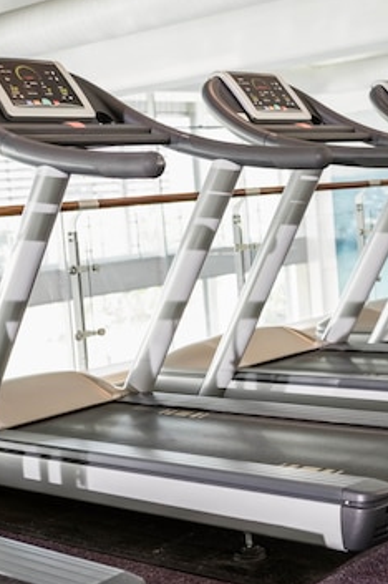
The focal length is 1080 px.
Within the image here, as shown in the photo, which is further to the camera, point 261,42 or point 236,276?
point 261,42

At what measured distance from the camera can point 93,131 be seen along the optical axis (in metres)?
3.60

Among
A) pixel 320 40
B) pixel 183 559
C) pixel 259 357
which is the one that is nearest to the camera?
pixel 183 559

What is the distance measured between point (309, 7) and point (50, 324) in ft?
17.2

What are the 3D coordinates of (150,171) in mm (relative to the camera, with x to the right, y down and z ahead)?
(-132, -362, 3252)

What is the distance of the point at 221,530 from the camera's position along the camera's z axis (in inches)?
133

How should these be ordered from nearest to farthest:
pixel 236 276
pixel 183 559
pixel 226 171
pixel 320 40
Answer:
1. pixel 183 559
2. pixel 226 171
3. pixel 236 276
4. pixel 320 40

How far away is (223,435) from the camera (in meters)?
3.62

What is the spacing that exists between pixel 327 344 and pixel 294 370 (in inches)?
27.5

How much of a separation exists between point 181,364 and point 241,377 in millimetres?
392

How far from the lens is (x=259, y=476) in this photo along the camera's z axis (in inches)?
119

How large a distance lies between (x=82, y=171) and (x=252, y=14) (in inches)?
266

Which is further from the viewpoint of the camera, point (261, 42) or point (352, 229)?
point (261, 42)

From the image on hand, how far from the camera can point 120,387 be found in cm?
478

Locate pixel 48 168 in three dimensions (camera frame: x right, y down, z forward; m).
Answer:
(-0.47, -0.40, 3.50)

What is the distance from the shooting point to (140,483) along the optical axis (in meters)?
3.21

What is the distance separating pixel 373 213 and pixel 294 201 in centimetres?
269

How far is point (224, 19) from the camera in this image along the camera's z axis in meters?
9.96

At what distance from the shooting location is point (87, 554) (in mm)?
3202

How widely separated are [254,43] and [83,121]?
6258mm

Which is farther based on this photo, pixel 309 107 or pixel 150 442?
pixel 309 107

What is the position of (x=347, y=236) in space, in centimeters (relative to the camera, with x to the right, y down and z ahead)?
(102, -37, 716)

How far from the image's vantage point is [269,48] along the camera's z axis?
381 inches
